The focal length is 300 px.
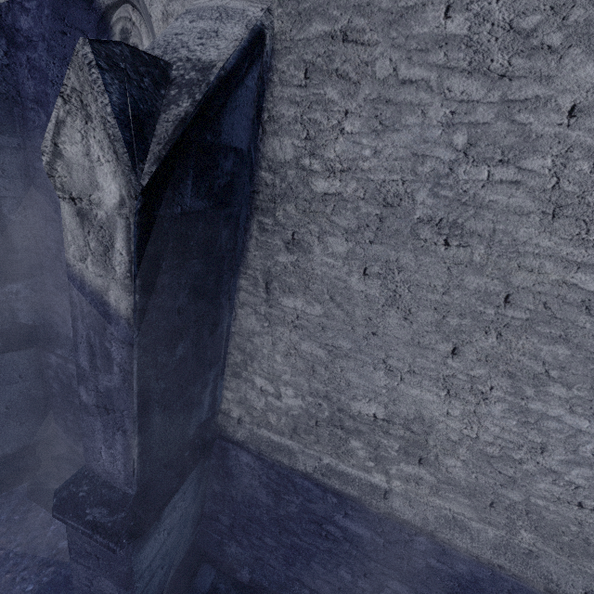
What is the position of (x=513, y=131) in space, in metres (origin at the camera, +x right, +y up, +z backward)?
(1.30, 0.99, -1.78)

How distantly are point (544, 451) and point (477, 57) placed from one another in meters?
2.77

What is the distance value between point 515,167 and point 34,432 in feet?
21.5

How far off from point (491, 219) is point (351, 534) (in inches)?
125

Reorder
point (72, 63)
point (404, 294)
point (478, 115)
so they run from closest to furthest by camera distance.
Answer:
point (72, 63) → point (478, 115) → point (404, 294)

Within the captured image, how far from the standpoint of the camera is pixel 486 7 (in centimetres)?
167

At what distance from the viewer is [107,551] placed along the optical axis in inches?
95.0

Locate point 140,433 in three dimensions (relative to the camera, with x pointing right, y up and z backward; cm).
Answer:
(-112, -98, -213)

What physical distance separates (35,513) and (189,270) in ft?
16.0

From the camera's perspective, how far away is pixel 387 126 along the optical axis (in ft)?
6.57

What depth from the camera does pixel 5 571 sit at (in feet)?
11.8

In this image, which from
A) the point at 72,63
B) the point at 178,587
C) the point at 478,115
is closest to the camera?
the point at 72,63

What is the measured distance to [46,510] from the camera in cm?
425

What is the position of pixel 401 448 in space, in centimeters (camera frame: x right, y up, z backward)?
(95, -138, -271)

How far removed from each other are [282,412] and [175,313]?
1.63m

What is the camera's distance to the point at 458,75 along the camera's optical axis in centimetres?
180

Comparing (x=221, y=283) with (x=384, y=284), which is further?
(x=221, y=283)

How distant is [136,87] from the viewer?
4.77 ft

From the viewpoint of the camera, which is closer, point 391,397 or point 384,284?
point 384,284

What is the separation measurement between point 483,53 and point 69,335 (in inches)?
199

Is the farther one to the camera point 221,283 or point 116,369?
point 221,283

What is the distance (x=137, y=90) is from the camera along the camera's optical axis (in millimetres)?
1457

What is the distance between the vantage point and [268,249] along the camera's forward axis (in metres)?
2.58
